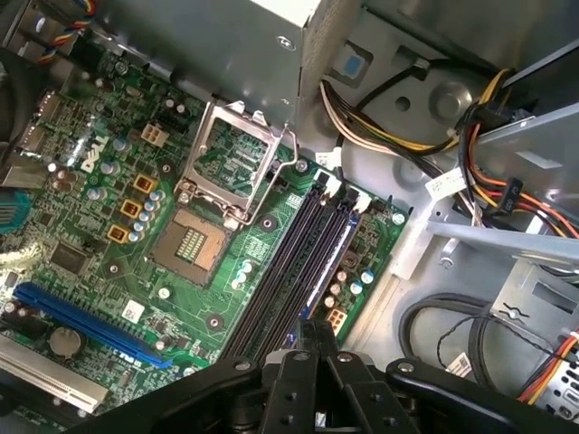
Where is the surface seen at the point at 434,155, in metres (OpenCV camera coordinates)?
(0.095, -0.043, 0.235)

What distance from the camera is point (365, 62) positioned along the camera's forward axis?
0.238 meters

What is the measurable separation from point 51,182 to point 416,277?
254mm

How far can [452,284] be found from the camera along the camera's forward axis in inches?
9.86

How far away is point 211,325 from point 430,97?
21.2 cm

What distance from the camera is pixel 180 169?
0.758 ft

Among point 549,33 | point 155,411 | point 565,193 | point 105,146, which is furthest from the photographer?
point 105,146

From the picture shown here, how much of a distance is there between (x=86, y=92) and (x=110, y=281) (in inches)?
4.86

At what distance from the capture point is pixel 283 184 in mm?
222

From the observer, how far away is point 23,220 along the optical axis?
0.761ft

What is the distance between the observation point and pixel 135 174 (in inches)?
9.06

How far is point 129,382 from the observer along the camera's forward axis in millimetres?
238

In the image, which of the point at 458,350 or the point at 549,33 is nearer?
the point at 549,33

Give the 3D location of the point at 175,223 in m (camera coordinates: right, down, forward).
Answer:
(-0.074, 0.002, 0.231)

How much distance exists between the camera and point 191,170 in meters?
0.222

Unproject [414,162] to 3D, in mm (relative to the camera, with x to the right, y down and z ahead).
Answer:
(80, -38, 229)

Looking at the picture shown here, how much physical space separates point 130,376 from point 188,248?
3.75 inches

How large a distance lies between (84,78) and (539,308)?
297mm

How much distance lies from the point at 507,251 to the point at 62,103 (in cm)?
28.2

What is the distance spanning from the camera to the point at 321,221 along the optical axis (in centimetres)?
23.1

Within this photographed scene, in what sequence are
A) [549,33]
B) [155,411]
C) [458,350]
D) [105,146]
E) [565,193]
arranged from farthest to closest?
[458,350] → [105,146] → [565,193] → [549,33] → [155,411]

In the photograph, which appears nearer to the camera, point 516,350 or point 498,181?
point 498,181

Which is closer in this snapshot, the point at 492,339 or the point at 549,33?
the point at 549,33
